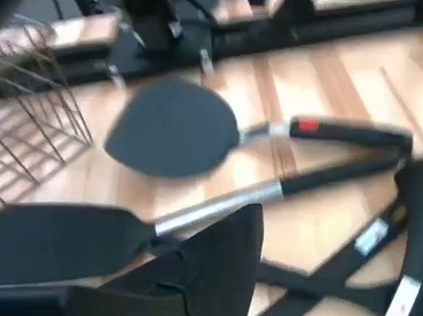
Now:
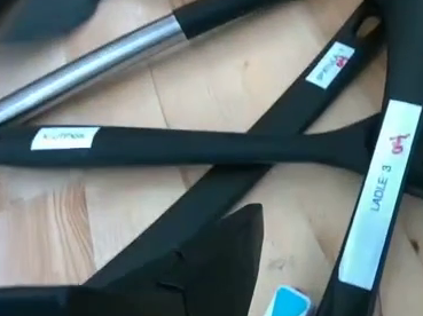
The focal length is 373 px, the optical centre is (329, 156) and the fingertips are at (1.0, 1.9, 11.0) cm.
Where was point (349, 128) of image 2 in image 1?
[376, 289]
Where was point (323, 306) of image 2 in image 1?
out of view
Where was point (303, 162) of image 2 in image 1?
[344, 299]
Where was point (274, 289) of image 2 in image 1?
out of view
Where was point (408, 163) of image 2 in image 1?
out of view
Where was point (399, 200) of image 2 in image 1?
out of view
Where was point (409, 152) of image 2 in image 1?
[409, 313]
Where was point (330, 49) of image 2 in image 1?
[372, 225]
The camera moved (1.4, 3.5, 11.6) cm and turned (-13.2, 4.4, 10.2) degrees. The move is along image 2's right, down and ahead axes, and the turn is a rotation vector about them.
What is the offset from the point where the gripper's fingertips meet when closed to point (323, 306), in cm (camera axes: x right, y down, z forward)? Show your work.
Same point in image 1: out of view, so can't triangulate
Depth by eye ≈ 11.9 cm
Right of the camera = (x - centre x) · depth / focal length = (323 - 329) · 11.9 / 373 = -0.2 cm
Down from the camera = (y - centre y) · depth / focal length = (306 - 156) · 11.9 / 373 = 4.8 cm
From the fingertips = (right, down, depth) - fingertips = (-0.2, 4.8, 11.9) - (1.0, 1.9, 11.0) = (-1.2, 2.9, 0.9) cm
Between the fingers? no
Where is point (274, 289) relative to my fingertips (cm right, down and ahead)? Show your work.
Same point in image 1: out of view, so can't triangulate
Depth by eye ≈ 14.2 cm
Right of the camera = (x - centre x) · depth / focal length = (274 - 329) · 14.2 / 373 = -2.1 cm
Down from the camera = (y - centre y) · depth / focal length = (289 - 156) · 14.2 / 373 = 5.1 cm
From the fingertips = (right, down, depth) - fingertips = (-2.1, 5.1, 14.2) - (1.0, 1.9, 11.0) = (-3.1, 3.2, 3.2) cm
Between the fingers? no
